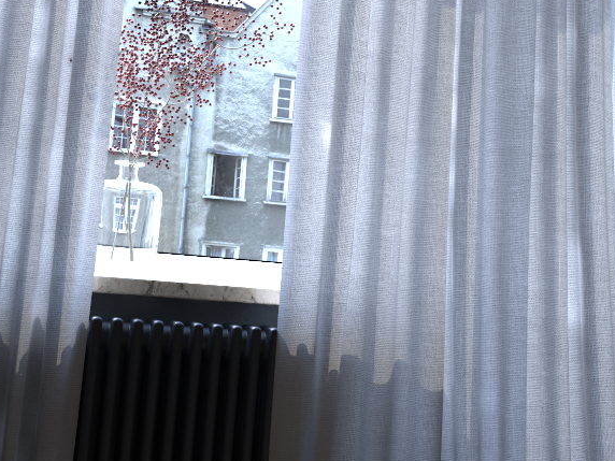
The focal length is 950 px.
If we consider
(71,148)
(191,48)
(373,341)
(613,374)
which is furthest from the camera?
(191,48)

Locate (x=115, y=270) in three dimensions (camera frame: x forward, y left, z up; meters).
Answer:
(2.31, 0.46, -0.09)

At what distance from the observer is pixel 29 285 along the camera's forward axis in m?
2.06

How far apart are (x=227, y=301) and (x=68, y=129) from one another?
0.57m

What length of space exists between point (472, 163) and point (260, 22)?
0.76 meters

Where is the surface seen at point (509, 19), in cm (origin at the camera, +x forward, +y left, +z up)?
(244, -52, 55)

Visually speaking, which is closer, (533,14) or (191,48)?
(533,14)

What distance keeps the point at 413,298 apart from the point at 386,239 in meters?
0.17

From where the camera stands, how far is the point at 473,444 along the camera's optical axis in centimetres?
232

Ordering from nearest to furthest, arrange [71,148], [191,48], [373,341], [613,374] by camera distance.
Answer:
[71,148] < [373,341] < [613,374] < [191,48]

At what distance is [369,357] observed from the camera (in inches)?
90.0

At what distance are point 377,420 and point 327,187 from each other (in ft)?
1.85

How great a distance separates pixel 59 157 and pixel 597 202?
1.34 metres

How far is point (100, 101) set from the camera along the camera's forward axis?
2168 millimetres

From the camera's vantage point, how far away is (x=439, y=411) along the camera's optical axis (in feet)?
7.57

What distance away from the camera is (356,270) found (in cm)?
233

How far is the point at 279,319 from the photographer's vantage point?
89.9 inches

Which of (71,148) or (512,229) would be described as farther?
(512,229)

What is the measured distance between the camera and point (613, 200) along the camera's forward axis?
8.26 ft

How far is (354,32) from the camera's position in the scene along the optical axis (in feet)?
7.54

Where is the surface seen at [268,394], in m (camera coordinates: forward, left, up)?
(2.27, 0.09, -0.39)

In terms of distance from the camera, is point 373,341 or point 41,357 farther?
point 373,341

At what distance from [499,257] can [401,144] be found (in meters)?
0.38
